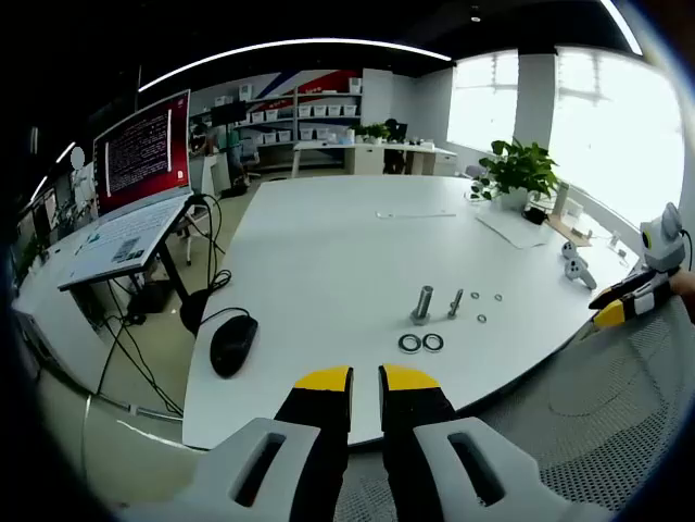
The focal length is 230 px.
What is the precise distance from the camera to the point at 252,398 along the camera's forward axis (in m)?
0.25

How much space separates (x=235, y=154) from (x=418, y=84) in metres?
4.54

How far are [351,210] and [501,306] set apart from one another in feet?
1.80

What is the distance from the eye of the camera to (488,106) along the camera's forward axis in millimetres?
2459

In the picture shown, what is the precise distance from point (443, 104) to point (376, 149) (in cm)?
233.3

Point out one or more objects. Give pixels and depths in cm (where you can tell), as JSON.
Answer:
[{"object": "black mouse", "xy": [232, 344], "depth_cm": 28.1}, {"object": "white table", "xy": [326, 250], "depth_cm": 54.7}, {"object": "thick threaded stud", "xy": [421, 303], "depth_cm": 34.9}, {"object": "laptop", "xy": [119, 234]}, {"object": "potted plant", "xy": [519, 169], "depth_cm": 78.6}, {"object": "thinner stud", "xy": [456, 302], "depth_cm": 36.4}]

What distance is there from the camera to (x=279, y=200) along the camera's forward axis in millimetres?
850

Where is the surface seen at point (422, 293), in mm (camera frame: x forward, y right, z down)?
(341, 95, 42)

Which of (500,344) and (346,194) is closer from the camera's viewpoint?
(500,344)

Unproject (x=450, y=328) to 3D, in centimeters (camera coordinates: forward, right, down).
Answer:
(35.8, 15.1, 10.7)

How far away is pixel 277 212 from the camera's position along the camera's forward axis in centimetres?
75.0

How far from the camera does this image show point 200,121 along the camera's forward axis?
3559 mm

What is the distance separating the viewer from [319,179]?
3.613 ft

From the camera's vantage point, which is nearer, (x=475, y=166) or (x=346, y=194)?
(x=346, y=194)

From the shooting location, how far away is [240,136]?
425.3 cm

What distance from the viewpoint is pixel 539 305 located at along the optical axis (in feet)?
1.30

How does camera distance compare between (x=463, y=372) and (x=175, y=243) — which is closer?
(x=463, y=372)

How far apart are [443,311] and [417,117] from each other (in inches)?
226.60
